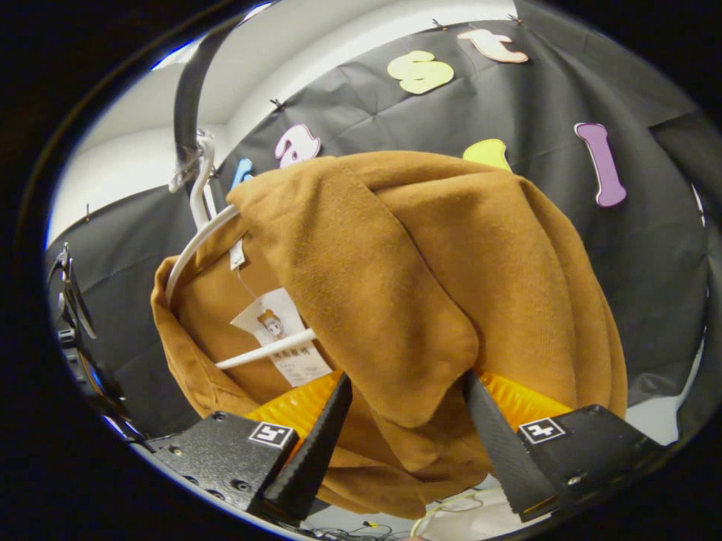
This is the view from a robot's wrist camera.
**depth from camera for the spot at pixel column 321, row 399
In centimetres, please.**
9.9 centimetres

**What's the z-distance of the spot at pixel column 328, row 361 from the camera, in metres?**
0.139 metres

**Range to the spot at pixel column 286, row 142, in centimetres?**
77.3 centimetres

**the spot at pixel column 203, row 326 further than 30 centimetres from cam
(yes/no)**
no

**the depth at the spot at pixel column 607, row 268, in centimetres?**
41.7 centimetres

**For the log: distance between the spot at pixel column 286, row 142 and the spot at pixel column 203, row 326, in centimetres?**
87.0 centimetres

